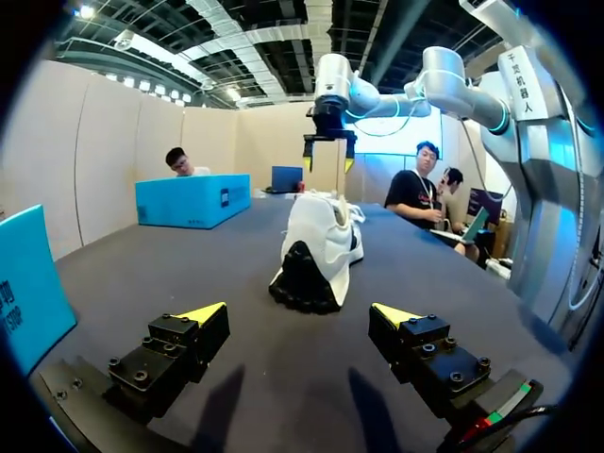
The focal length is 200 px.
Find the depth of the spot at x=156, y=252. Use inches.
12.7
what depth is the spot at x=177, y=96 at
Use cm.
388.8
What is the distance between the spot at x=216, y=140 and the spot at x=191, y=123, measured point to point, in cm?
46.2
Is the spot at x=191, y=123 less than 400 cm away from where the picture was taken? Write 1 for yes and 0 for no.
1
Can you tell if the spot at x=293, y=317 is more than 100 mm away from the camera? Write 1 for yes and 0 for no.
1
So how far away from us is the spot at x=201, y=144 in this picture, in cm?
224.2
